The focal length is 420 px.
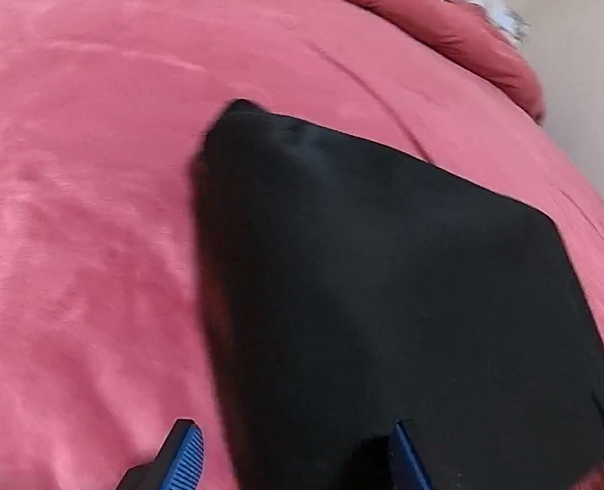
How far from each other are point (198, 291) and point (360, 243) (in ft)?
0.260

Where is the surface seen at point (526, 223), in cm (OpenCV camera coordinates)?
(15.7, -2.0, 26.8)

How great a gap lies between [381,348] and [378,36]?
0.850 m

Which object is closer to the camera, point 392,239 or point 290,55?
point 392,239

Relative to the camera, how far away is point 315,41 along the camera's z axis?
1.815ft

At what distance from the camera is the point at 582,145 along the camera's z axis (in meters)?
1.816

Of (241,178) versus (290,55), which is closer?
(241,178)

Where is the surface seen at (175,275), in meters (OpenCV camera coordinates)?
(-0.060, 0.014, 0.195)

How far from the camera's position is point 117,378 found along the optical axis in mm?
148

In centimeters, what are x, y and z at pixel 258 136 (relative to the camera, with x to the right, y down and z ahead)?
(-2.1, -5.4, 20.3)

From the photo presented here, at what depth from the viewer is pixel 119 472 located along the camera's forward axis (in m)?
0.123

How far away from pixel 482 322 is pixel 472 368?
28 millimetres

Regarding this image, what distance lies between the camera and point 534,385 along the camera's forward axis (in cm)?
18.2

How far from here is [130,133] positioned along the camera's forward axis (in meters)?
0.243

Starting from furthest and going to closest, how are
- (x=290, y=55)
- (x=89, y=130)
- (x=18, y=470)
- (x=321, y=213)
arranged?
(x=290, y=55) > (x=89, y=130) > (x=321, y=213) > (x=18, y=470)

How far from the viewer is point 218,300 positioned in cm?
19.7

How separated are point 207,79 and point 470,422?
311 millimetres

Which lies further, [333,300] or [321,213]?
[321,213]

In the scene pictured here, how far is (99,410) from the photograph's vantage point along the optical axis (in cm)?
13.5

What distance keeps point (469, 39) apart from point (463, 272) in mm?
1319

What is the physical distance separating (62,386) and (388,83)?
21.84 inches

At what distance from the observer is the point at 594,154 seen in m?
1.753

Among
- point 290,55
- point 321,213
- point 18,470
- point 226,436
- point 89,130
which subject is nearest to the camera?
point 18,470
